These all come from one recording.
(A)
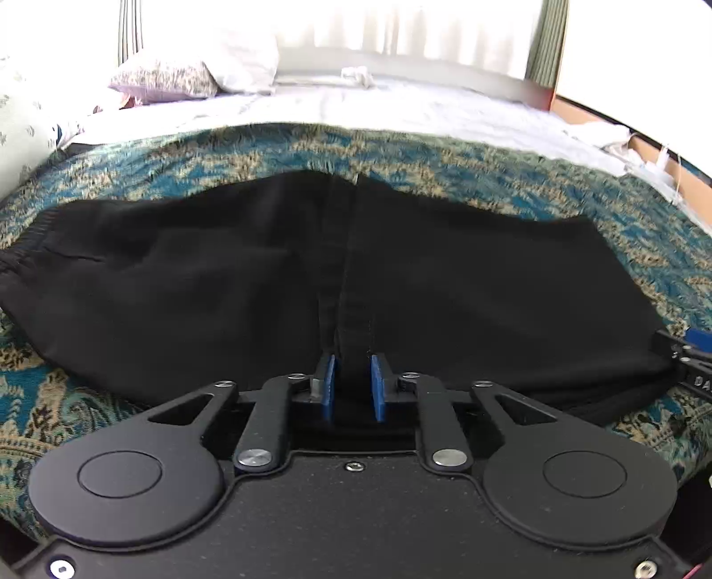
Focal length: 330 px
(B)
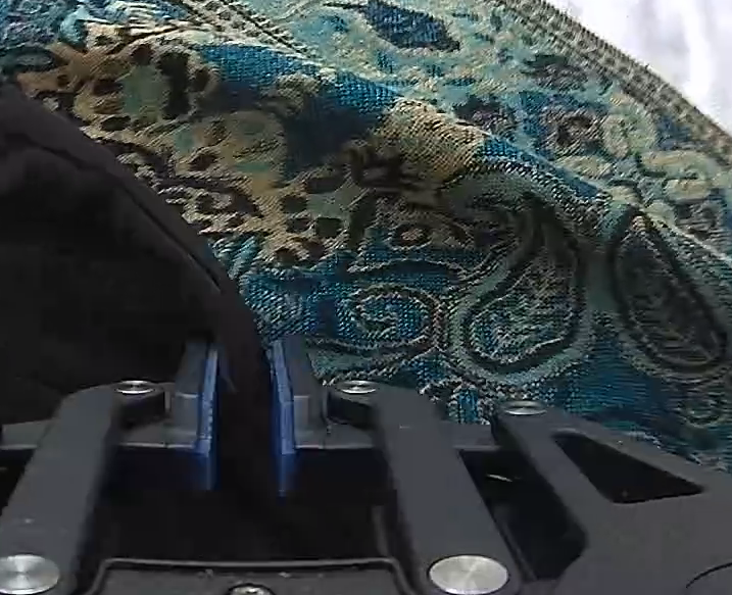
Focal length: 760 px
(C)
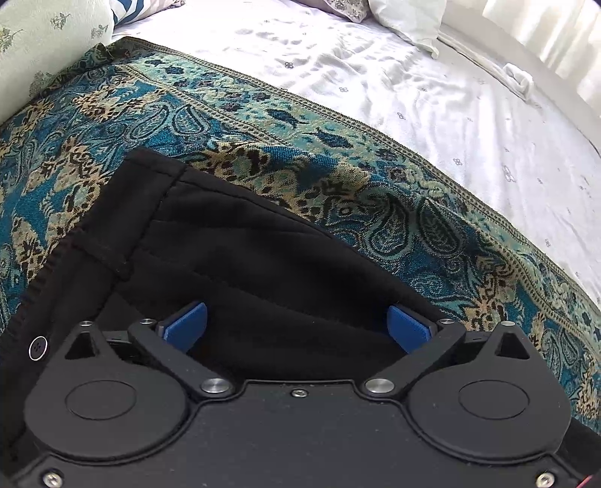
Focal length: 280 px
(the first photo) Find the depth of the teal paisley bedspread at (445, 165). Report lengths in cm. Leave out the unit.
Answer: 45.8
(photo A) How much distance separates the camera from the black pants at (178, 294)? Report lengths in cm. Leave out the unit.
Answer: 20.0
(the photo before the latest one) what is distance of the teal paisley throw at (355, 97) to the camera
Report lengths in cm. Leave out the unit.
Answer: 19.0
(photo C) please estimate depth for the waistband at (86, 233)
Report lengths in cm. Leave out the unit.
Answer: 14.2
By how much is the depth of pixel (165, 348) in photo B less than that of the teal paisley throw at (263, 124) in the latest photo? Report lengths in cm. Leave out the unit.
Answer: 7.9
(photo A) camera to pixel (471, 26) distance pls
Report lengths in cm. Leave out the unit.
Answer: 125.7
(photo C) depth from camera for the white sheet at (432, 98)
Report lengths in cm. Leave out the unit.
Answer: 35.2
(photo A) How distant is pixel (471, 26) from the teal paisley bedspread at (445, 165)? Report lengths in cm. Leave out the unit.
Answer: 146.5
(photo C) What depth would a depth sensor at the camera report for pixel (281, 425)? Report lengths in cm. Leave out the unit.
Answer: 4.8
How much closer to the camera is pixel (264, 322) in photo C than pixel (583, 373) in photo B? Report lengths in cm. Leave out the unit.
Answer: 5.3
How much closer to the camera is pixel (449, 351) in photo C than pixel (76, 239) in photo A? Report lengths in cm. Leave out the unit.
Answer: 15.3
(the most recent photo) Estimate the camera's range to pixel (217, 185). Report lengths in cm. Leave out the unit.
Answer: 17.9
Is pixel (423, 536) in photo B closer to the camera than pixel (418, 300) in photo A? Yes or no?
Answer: Yes.
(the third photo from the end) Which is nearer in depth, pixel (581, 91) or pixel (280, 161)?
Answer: pixel (280, 161)
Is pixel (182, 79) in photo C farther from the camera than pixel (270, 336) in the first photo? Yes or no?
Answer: Yes.
